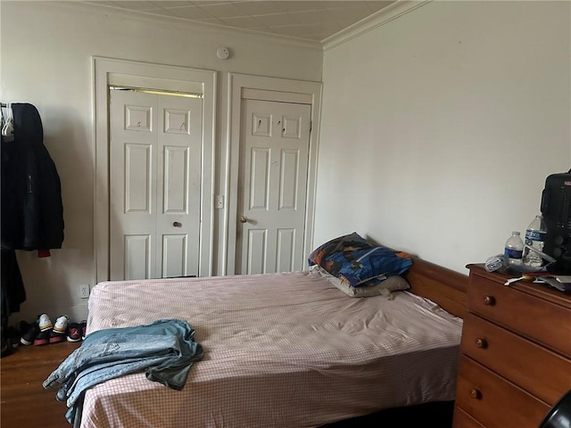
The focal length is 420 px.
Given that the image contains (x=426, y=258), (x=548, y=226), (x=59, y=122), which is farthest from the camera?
(x=59, y=122)

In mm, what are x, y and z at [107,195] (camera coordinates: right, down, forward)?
(-1426, -147, 3379)

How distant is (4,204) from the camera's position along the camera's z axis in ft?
9.59

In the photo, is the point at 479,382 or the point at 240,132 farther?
the point at 240,132

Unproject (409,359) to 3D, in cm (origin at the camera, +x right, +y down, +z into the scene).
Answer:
(56, 66, 190)

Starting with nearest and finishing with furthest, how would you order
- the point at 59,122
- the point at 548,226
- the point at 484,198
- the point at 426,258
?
the point at 548,226, the point at 484,198, the point at 426,258, the point at 59,122

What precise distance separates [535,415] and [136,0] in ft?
10.9

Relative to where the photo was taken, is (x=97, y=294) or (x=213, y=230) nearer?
(x=97, y=294)

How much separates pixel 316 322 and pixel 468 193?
3.57 feet

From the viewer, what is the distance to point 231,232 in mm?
3779

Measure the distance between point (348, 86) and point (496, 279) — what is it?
7.83 feet

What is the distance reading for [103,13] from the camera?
3.21 m

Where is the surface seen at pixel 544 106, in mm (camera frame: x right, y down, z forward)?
(1164, -483, 1894)

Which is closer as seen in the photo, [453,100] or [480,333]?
[480,333]

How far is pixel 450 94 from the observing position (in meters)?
2.43

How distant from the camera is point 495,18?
2.13 m

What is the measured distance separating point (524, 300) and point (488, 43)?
1.43 metres

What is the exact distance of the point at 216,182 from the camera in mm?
3699

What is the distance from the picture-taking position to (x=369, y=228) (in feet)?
10.5

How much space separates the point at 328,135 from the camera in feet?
12.4

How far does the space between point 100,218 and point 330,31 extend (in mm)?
2409

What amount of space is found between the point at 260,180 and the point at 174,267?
3.53ft

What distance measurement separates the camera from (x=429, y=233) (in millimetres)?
2598
